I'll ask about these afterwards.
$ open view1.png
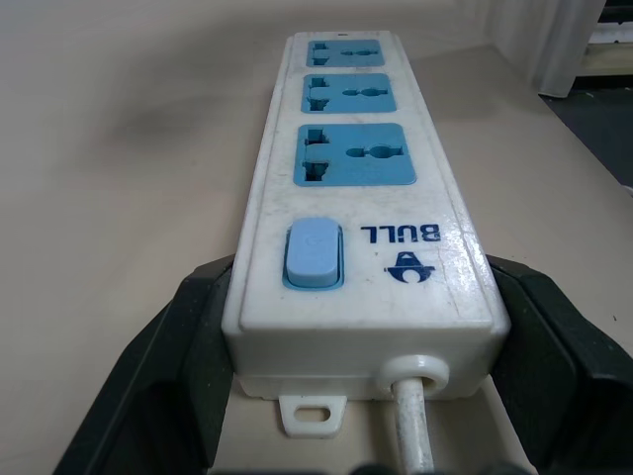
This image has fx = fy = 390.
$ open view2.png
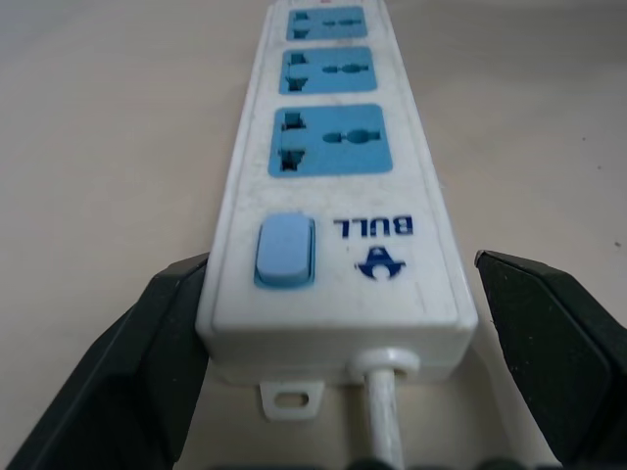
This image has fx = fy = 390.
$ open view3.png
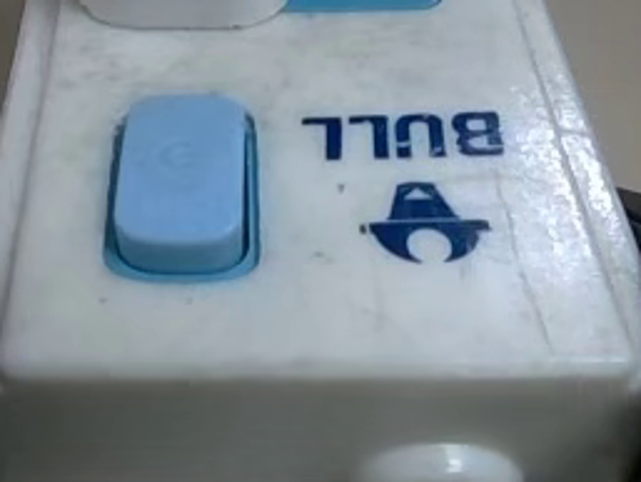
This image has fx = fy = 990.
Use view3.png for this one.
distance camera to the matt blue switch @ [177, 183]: 3 inches.
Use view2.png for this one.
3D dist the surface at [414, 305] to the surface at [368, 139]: 2 inches.
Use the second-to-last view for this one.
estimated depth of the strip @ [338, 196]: 4 inches.
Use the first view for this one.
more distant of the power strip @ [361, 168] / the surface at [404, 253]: The power strip @ [361, 168].
